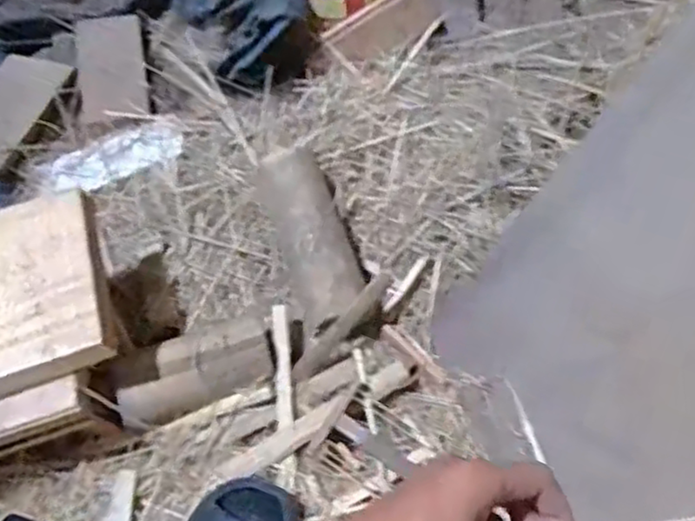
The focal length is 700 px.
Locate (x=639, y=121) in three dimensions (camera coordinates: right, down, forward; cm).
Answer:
(25.9, -12.3, 60.3)

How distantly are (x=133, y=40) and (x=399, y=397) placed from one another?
0.69m

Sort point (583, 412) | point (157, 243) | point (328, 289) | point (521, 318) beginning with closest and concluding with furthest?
point (583, 412) < point (521, 318) < point (328, 289) < point (157, 243)

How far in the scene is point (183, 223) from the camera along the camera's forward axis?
0.92 metres

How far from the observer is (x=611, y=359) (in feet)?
2.09

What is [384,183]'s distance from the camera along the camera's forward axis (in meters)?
0.89

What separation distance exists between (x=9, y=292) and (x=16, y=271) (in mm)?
22

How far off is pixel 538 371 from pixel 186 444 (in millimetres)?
390

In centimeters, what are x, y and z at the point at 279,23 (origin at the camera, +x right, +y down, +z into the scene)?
(-9.1, -31.9, 92.9)

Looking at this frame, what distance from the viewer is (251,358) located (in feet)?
2.64

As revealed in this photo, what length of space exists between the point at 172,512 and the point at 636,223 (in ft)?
1.85

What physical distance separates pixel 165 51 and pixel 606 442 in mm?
897

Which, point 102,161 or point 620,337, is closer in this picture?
point 620,337

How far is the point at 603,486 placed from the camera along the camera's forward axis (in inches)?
25.03

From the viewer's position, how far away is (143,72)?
42.07 inches

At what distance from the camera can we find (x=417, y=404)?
811 mm

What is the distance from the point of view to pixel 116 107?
1.05 meters

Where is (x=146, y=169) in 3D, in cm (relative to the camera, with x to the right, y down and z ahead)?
(-27.9, -12.8, 97.6)

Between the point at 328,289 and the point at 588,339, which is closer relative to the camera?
the point at 588,339

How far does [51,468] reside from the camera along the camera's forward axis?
80.9cm

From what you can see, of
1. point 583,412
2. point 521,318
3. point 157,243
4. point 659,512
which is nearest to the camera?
point 659,512

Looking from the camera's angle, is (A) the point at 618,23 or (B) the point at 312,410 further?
(A) the point at 618,23

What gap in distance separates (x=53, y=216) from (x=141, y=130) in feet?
1.06
